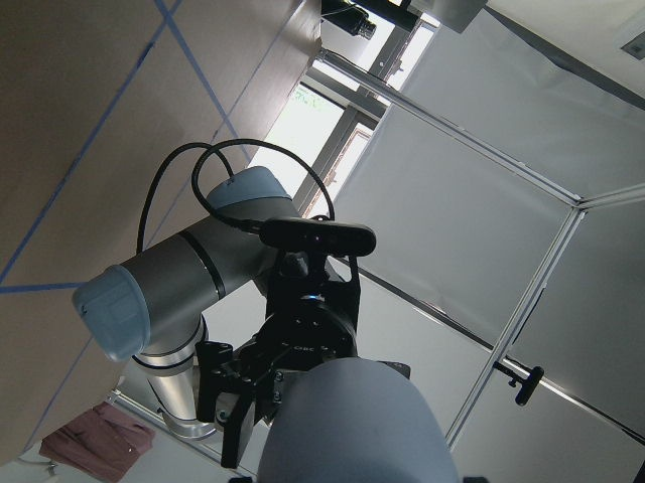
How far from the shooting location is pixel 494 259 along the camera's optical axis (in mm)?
2683

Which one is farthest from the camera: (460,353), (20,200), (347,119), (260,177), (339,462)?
(347,119)

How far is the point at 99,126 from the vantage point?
58.0cm

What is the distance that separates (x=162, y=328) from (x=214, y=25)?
50.7 cm

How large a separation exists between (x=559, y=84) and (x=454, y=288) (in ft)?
4.574

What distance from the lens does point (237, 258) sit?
1.450 ft

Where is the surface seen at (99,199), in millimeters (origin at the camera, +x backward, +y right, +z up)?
(-678, -324, 64)

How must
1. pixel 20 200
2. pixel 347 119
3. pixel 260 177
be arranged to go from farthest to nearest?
pixel 347 119 > pixel 20 200 > pixel 260 177

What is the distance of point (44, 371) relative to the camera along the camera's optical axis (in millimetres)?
826

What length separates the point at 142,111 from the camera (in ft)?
2.157

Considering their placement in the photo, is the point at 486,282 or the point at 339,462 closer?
the point at 339,462

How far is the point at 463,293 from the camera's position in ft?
8.779

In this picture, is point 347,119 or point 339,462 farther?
point 347,119

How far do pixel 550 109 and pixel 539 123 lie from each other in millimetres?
110

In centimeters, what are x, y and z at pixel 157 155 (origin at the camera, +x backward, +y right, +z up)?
(-78.1, -27.5, 14.7)

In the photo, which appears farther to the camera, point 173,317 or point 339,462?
point 173,317

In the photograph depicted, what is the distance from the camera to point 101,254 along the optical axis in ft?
2.574

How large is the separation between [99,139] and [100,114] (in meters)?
0.040

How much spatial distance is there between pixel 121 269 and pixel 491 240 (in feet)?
8.365

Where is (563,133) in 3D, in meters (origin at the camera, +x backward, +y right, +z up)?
(-2.795, 1.443, 0.661)

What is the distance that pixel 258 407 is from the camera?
0.251m

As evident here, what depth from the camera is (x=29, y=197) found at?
0.529 m

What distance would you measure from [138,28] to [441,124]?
102.3 cm
